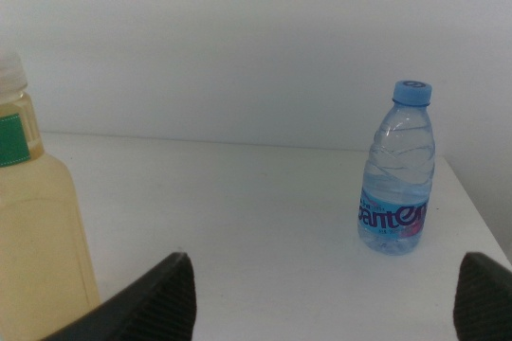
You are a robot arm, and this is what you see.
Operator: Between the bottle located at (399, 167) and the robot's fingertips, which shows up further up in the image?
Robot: The bottle located at (399, 167)
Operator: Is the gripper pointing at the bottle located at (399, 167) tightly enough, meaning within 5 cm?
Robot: No
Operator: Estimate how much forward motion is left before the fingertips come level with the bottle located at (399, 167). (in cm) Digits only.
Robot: 24.7
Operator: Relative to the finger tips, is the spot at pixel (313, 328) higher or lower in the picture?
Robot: Lower
